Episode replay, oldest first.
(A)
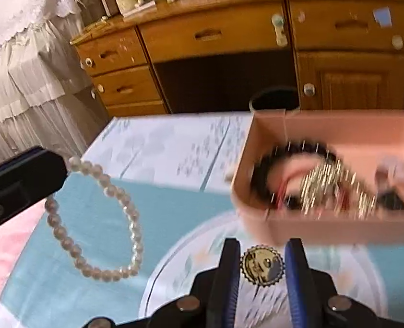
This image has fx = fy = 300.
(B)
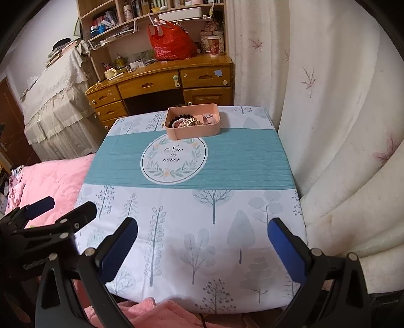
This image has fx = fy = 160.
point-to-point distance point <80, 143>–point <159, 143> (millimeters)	1378
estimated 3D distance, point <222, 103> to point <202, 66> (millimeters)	316
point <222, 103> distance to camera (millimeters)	1037
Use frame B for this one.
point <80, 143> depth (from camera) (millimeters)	1215
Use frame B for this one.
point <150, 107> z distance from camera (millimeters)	1378
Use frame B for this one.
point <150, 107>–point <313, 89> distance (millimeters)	1465
